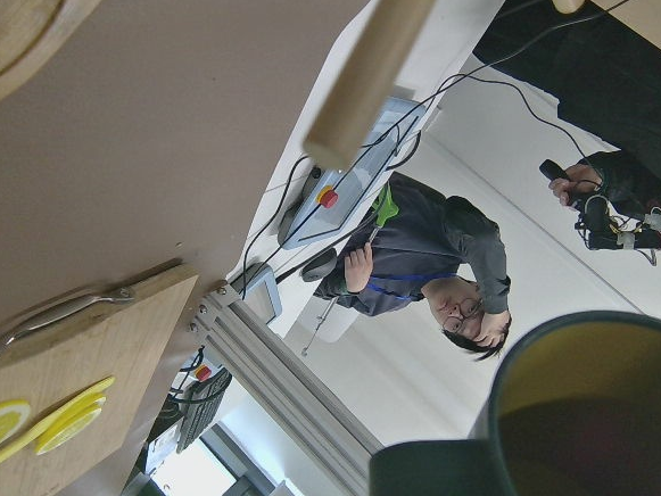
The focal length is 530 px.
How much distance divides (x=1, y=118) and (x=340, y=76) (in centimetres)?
19.1

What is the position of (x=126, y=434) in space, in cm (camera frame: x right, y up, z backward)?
(-23.8, -21.7, -62.0)

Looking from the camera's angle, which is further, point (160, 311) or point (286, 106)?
point (160, 311)

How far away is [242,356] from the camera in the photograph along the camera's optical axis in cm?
51.9

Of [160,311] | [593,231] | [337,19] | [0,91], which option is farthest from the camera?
[593,231]

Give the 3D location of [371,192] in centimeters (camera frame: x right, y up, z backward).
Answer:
(9.0, 12.1, -115.8)

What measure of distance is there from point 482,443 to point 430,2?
0.092 meters

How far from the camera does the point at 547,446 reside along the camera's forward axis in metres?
0.171

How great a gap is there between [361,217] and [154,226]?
34.92 inches

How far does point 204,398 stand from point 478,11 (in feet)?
3.138

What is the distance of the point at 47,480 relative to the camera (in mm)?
524

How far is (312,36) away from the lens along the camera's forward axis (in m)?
0.351

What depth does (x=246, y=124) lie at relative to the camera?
0.367 metres

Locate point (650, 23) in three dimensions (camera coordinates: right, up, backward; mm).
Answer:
(461, 324, -755)

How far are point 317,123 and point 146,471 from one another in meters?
1.214

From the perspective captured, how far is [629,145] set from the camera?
1131mm

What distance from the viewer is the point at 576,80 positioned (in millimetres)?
1103

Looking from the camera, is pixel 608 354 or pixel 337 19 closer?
pixel 608 354

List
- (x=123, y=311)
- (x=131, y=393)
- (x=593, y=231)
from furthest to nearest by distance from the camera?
(x=593, y=231), (x=131, y=393), (x=123, y=311)

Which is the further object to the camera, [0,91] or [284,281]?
[284,281]

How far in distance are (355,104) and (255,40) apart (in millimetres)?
249

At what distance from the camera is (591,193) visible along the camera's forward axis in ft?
3.414

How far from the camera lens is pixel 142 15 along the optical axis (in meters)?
0.236
